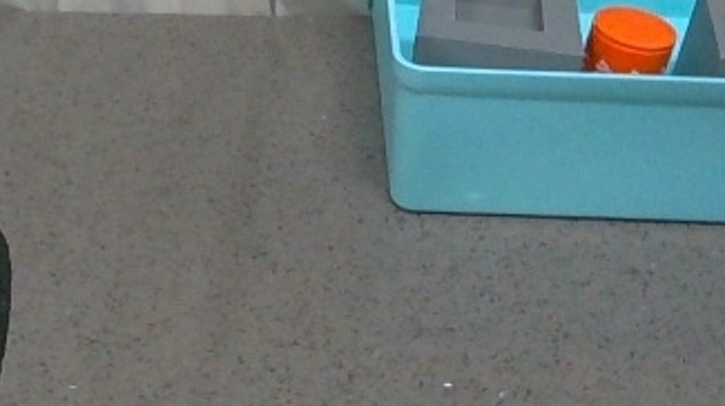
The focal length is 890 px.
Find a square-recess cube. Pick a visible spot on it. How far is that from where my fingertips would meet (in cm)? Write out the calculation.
Where the fingertips would meet: pixel (376, 237), depth ≈ 10.2 cm
Square-recess cube: pixel (489, 18), depth ≈ 51.4 cm
Ahead = object depth − fingertip depth = 51.4 − 10.2 = 41.2 cm
Right of the fingertips ≈ 10.7 cm
Down from the fingertips ≈ -5.1 cm
Straight-line distance = √(ahead² + right² + down²) = √(41.2² + 10.7² + (-5.1)²) = 42.9 cm
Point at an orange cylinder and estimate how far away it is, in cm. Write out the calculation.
Location: (632, 41)
Edges: (587, 40), (674, 40)
Size in the image = 674 − 587 = 87 px
Physical size ≈ 4.7 cm
Distance from the camera = focal length × physical size / size in the image = 890 × 4.7 / 87 = 48.1 cm
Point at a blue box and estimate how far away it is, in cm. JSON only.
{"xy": [498, 141], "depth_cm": 45.3}
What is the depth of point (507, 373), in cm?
40.4
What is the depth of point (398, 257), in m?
0.464
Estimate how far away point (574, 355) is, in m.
0.414
